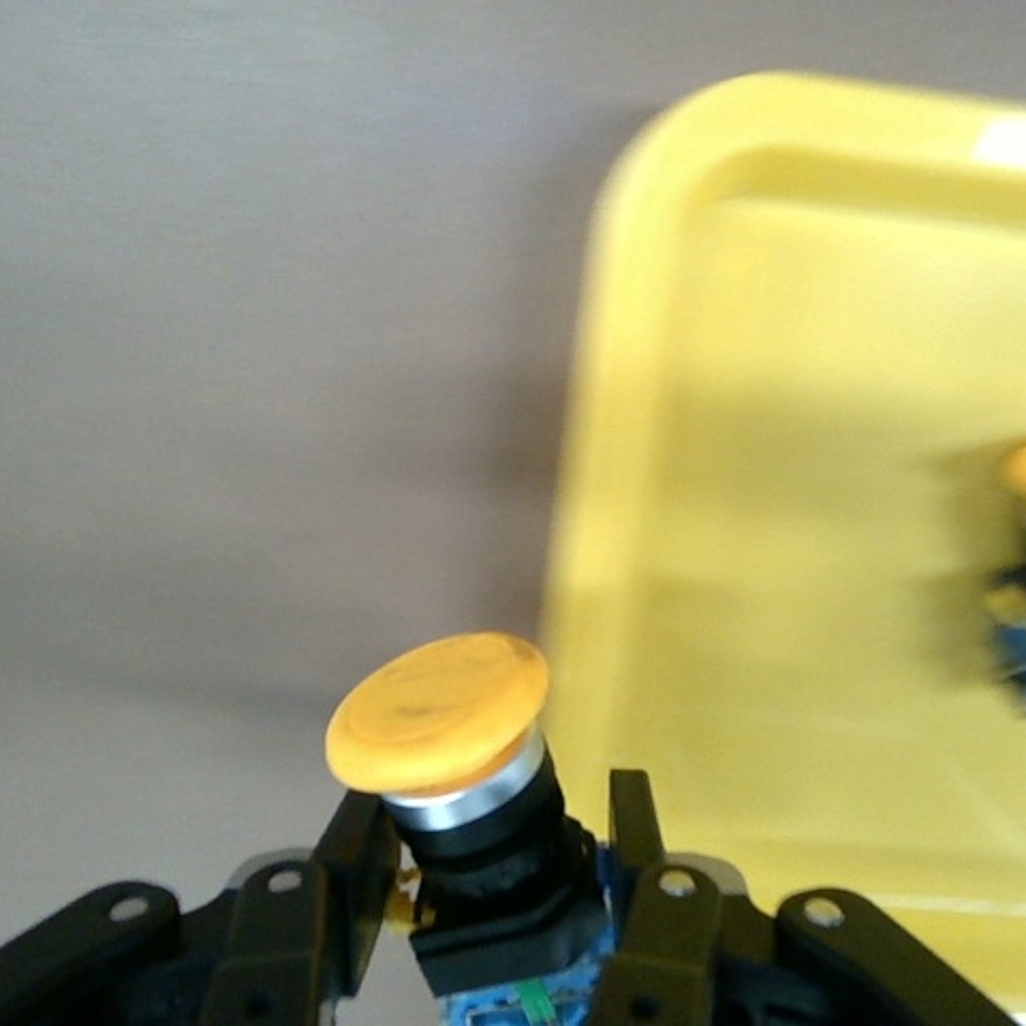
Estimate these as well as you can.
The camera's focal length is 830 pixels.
Q1. I need the width of the yellow button at (437, 721). Measure in mm. Digits only.
A1. 39

Q2. What is the distance between the camera and the yellow button at (437, 721), in mm? Digits only.
A2. 137

Q3. Distance of the yellow tray at (860, 289) from the lens, in mm? Digits only.
A3. 216

